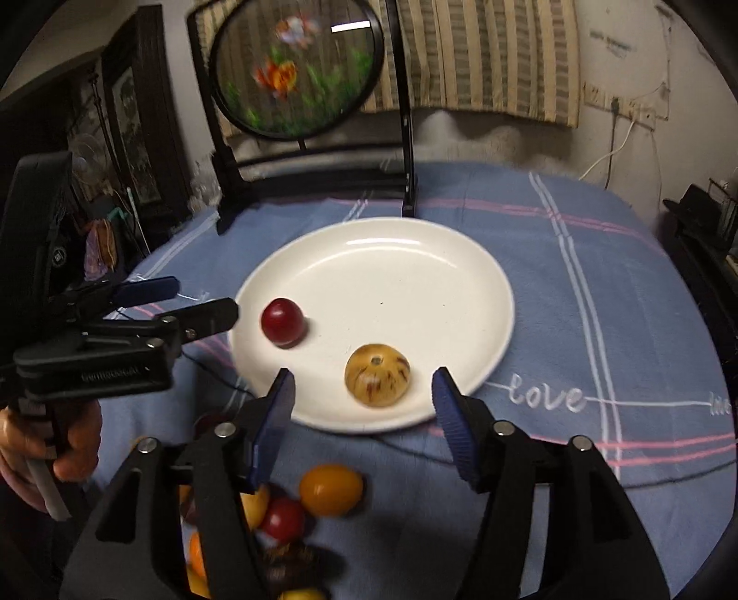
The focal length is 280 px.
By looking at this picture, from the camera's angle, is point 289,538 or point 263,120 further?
point 263,120

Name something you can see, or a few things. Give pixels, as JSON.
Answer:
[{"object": "thin black cable", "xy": [406, 450]}]

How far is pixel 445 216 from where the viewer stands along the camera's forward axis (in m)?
0.376

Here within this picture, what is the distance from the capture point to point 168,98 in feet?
3.039

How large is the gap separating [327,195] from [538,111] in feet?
2.362

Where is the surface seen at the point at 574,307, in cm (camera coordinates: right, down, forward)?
(20.7, 0.6, 22.6)

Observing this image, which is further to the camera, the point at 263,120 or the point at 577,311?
the point at 263,120

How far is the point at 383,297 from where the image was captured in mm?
281

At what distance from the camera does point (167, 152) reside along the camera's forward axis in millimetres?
1072

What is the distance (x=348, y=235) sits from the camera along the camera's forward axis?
0.336m

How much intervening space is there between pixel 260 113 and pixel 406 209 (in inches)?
11.59

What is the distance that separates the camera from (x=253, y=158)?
43.7 centimetres

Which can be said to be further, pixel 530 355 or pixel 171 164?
pixel 171 164

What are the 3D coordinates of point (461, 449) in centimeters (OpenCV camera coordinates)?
(3.1, 4.8, 7.8)

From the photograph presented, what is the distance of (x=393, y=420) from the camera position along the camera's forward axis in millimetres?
159

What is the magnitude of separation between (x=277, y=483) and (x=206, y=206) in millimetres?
1361

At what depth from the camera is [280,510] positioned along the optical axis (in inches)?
5.16

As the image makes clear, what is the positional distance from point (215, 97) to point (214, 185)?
3.684 ft
